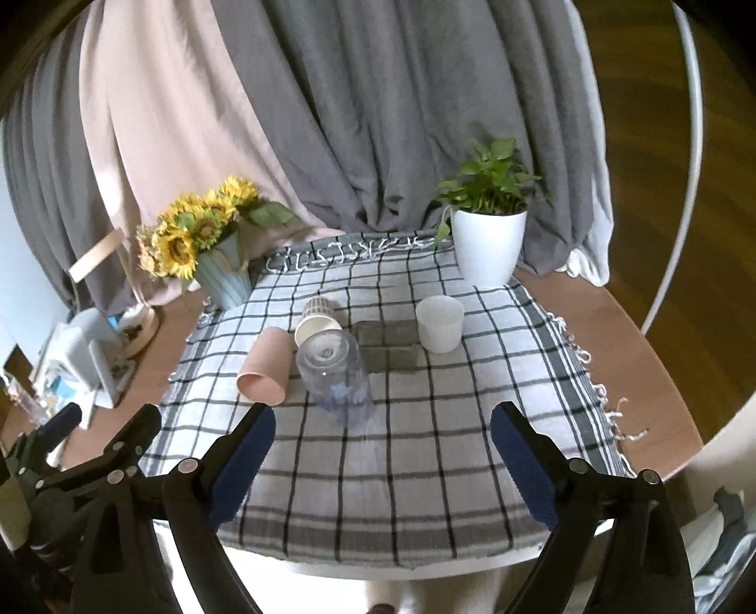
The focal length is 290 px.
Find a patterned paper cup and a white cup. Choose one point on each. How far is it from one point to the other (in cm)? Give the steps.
Patterned paper cup: pixel (317, 322), depth ≈ 43.1 cm
White cup: pixel (439, 323), depth ≈ 38.9 cm
Offset in the image plane ≈ 17.5 cm
Depth offset = 43.1 - 38.9 = 4.2 cm
Straight-line distance = √(offset in the image plane² + depth offset²) = √(17.5² + 4.2²) = 18.0 cm
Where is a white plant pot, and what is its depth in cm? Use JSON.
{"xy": [489, 250], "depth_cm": 47.1}
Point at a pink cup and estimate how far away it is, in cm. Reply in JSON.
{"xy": [265, 372], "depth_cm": 36.2}
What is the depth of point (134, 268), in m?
0.622
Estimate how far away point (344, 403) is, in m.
0.309
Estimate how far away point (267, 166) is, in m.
0.572
